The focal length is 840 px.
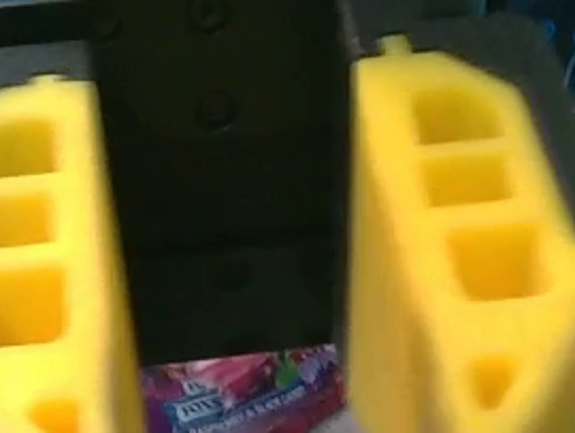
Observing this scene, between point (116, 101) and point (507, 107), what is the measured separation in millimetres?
59

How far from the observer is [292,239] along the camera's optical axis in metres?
0.148

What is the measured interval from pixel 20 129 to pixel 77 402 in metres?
0.042

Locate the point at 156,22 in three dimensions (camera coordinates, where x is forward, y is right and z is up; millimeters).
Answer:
(126, -19, 28)

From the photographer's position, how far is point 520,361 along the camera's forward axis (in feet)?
0.270

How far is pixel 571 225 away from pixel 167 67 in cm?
6.5

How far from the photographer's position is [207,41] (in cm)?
12.9

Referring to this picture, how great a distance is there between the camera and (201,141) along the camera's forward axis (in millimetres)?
137

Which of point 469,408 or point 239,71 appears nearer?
point 469,408

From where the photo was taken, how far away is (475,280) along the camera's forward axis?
0.313 ft

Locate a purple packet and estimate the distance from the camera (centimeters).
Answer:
(241, 402), 43.4 centimeters

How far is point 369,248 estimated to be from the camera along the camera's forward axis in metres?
0.107

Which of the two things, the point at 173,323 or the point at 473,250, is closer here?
the point at 473,250

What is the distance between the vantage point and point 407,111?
0.352ft

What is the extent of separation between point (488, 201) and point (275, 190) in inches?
1.90

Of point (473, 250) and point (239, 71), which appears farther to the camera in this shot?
point (239, 71)

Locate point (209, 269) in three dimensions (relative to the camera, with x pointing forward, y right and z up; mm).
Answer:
(146, -14, -9)

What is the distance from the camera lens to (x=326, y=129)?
0.455 ft
